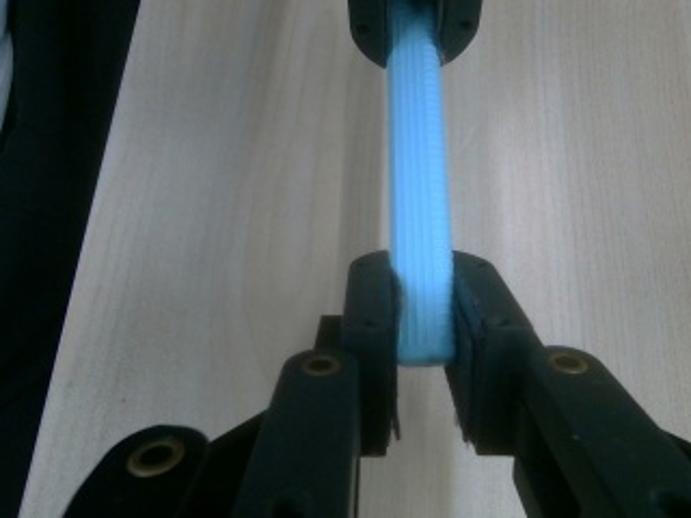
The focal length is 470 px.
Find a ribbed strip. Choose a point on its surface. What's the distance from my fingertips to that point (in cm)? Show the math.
Where the fingertips would meet: pixel (412, 286), depth ≈ 11.2 cm
Ribbed strip: pixel (419, 292), depth ≈ 8.7 cm
Forward = object depth - fingertip depth = 8.7 - 11.2 = -2.5 cm
Right of the fingertips ≈ -0.1 cm
Down from the fingertips ≈ 0.0 cm
Total distance = √(forward² + right² + down²) = √((-2.5)² + (-0.1)² + 0.0²) = 2.5 cm
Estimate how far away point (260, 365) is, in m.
0.131
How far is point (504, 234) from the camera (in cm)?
14.0
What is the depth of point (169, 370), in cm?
13.0
